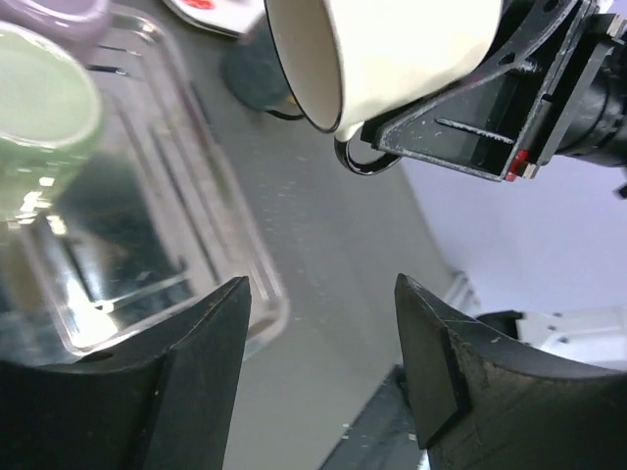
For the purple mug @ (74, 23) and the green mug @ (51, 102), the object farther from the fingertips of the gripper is the purple mug.
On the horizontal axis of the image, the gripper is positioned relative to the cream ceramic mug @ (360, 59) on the left.
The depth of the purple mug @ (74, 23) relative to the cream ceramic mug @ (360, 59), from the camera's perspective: farther.
